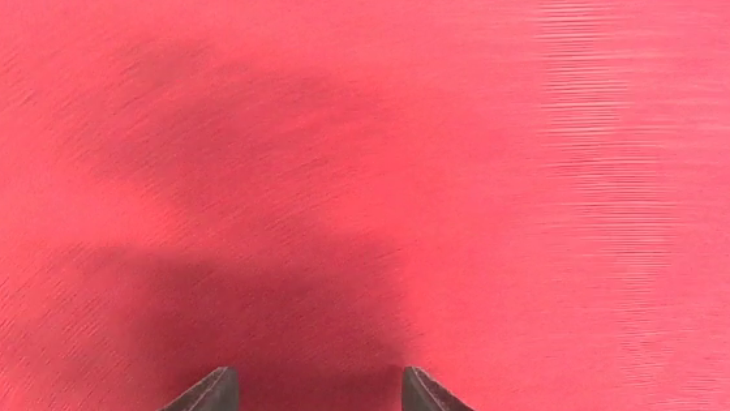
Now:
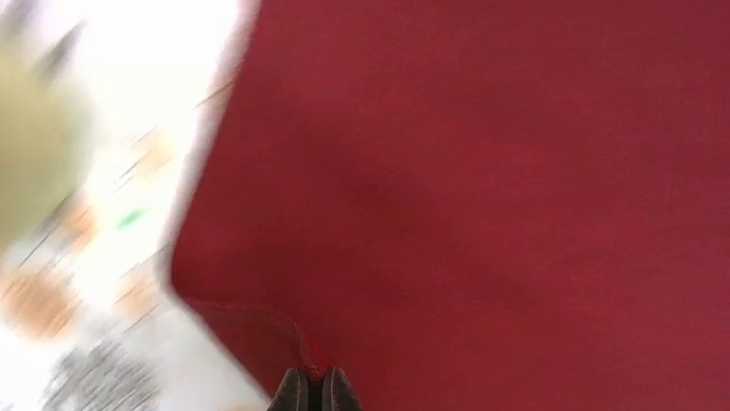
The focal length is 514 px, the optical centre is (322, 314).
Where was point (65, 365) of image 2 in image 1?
out of view
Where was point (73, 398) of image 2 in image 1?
out of view
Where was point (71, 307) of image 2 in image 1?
out of view
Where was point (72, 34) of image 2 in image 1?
out of view
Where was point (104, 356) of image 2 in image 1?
out of view
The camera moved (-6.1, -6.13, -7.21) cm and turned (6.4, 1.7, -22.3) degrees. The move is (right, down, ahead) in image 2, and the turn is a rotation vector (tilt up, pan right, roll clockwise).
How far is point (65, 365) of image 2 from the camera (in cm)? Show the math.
In image 1: out of view, so can't triangulate
Depth ≈ 22.0 cm
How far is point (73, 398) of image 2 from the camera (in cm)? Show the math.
In image 1: out of view, so can't triangulate
Depth ≈ 22.4 cm
